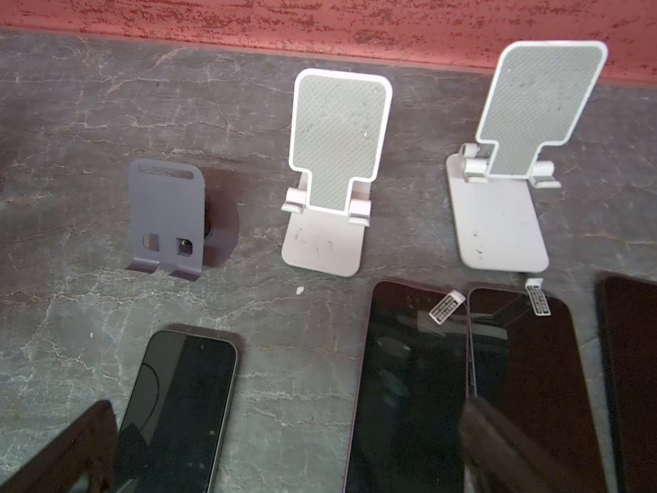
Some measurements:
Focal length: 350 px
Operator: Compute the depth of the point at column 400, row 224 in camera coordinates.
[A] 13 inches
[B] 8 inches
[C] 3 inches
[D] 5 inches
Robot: A
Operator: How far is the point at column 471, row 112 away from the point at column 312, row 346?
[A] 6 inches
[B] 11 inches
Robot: B
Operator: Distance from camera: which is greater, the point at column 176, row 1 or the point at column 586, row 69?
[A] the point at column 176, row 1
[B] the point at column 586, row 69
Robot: A
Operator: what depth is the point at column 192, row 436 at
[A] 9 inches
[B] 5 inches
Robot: A
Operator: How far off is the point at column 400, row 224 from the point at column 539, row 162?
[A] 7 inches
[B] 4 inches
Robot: B
